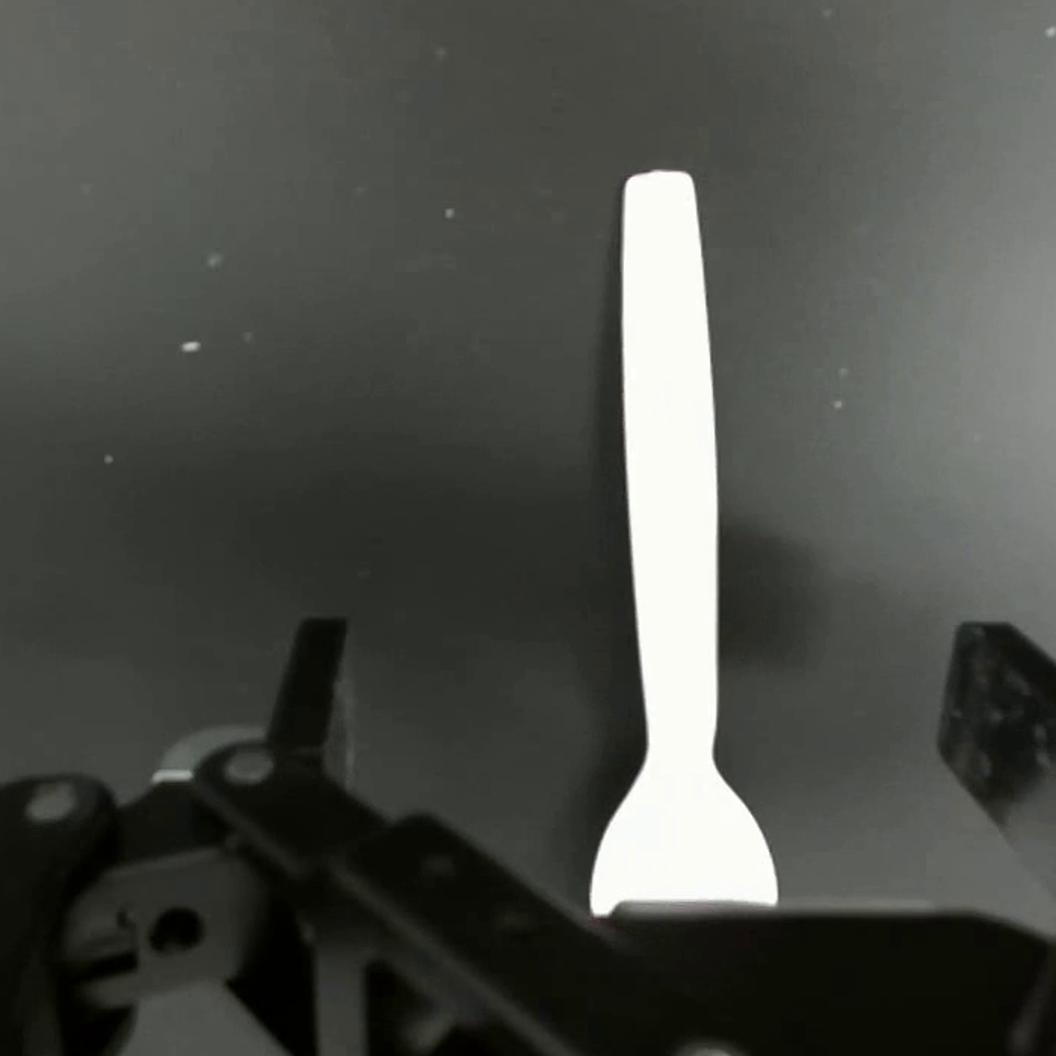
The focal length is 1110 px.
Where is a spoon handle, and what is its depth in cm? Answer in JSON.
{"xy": [666, 327], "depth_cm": 16.5}
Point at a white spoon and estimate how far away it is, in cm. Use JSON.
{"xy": [680, 852], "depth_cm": 18.5}
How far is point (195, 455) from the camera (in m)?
0.170
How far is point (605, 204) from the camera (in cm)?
16.2
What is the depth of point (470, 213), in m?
0.161
